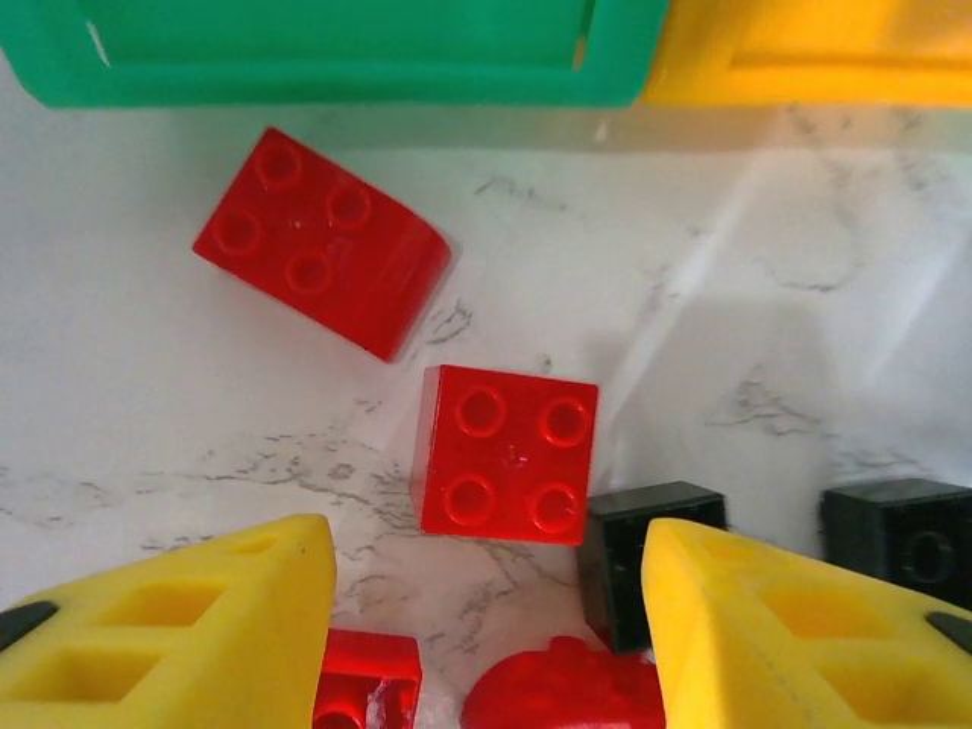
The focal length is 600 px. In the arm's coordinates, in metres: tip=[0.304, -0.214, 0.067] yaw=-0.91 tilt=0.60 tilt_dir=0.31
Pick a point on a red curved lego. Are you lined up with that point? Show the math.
Red curved lego: at (568, 684)
Spot straight below the gripper: (473, 527)
Error right in the image ≈ 0.026 m
Error up in the image ≈ -0.040 m
Image right, in the arm's axes = (cos(yaw), sin(yaw)) = (cos(-0.91), sin(-0.91)) = (0.614, -0.790)
Image up, in the arm's axes = (-sin(yaw), cos(yaw)) = (0.790, 0.614)
Move = error right × image right + error up × image up = 0.026 × (0.614, -0.790) + (-0.040) × (0.790, 0.614) = (-0.016, -0.045) m
Goal = tip + move = (0.304, -0.214) + (-0.016, -0.045) = (0.288, -0.259) m
Length of the move = √((-0.016)² + (-0.045)²) = 0.048 m
Lined up (within 0.02 m)? 0.048 ≥ 0.02, so no
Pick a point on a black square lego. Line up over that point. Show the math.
Black square lego: at (609, 555)
Spot straight below the gripper: (473, 527)
Error right in the image ≈ 0.033 m
Error up in the image ≈ -0.011 m
Image right, in the arm's axes = (cos(yaw), sin(yaw)) = (cos(-0.91), sin(-0.91)) = (0.614, -0.790)
Image up, in the arm's axes = (-sin(yaw), cos(yaw)) = (0.790, 0.614)
Move = error right × image right + error up × image up = 0.033 × (0.614, -0.790) + (-0.011) × (0.790, 0.614) = (0.012, -0.033) m
Goal = tip + move = (0.304, -0.214) + (0.012, -0.033) = (0.316, -0.247) m
Length of the move = √(0.012² + (-0.033)²) = 0.035 m
Already lined up (within 0.02 m)? 0.035 ≥ 0.02, so no
